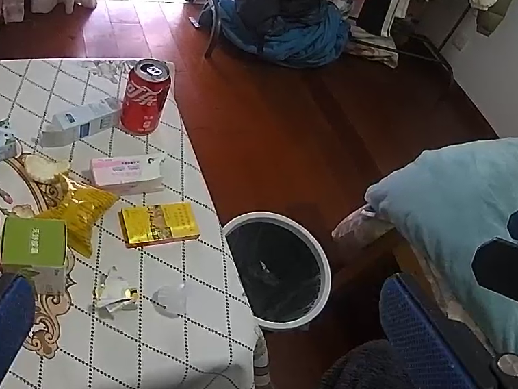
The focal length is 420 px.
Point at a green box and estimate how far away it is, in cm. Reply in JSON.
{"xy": [33, 242], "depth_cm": 40.5}
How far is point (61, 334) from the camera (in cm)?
42.9
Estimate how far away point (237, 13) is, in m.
1.50
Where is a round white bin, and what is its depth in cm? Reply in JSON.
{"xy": [279, 269], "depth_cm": 89.8}
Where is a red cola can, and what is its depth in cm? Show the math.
Pixel: (144, 98)
Edges: (134, 135), (155, 59)
Size in pixels = sqrt((155 - 134)^2 + (135 - 59)^2) = 79 px
Physical size ≈ 12.1 cm
Depth = focal length * physical size / size in pixels = 420 * 12.1 / 79 = 64.3 cm
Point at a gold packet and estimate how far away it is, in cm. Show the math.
Pixel: (161, 226)
Edges: (121, 228), (195, 217)
Size in pixels = sqrt((195 - 121)^2 + (228 - 217)^2) = 75 px
Physical size ≈ 10.3 cm
Depth = focal length * physical size / size in pixels = 420 * 10.3 / 75 = 57.7 cm
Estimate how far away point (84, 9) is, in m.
1.58
